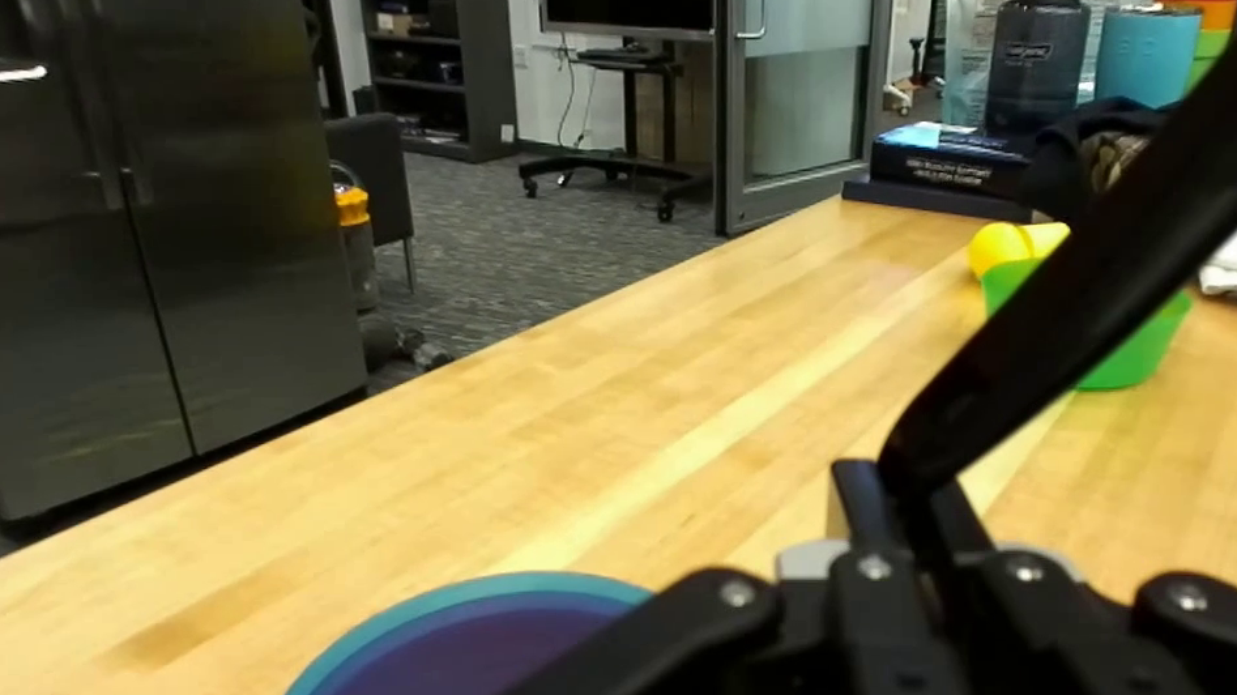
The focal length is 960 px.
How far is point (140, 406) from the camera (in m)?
2.296
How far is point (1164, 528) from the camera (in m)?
0.436
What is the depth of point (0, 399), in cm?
205.2
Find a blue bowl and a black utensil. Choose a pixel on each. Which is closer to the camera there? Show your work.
Blue bowl: pixel (442, 678), depth ≈ 24.9 cm
Black utensil: pixel (1147, 214), depth ≈ 10.4 cm
Compare the depths: 10.4 < 24.9
Closer to the camera: black utensil
